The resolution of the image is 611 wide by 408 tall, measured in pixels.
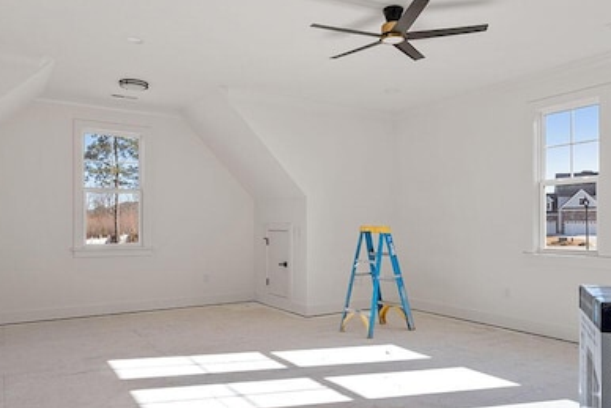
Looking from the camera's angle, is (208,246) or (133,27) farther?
(208,246)

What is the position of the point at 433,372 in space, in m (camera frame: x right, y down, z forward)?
(1.00, 1.31, 3.80)

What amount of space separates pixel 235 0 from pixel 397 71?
7.05 ft

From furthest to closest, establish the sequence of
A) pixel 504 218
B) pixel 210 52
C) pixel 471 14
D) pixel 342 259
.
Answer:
pixel 342 259, pixel 504 218, pixel 210 52, pixel 471 14

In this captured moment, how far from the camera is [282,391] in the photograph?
3395mm

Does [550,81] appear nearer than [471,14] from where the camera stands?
No

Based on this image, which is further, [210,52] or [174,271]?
[174,271]

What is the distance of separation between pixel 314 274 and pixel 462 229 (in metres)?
1.92

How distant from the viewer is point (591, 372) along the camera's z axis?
1.95 meters

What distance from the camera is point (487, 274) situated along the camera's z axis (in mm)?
5697

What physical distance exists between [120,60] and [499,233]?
4352 millimetres

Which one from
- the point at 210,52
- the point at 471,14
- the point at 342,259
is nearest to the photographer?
the point at 471,14

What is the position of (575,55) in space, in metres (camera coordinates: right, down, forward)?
(2.52, -1.37, 4.69)

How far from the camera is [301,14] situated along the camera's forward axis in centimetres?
385

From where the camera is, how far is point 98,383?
3.60 metres

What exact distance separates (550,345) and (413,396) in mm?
2072

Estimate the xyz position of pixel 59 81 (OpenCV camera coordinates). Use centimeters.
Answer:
(-264, -131, 551)

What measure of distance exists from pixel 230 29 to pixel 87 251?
3734 mm

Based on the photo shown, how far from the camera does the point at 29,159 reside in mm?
6107

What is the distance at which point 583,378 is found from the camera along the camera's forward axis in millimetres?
2120

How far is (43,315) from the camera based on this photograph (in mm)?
6065

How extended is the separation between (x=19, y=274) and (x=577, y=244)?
6225 millimetres

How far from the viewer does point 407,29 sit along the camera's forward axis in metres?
3.60
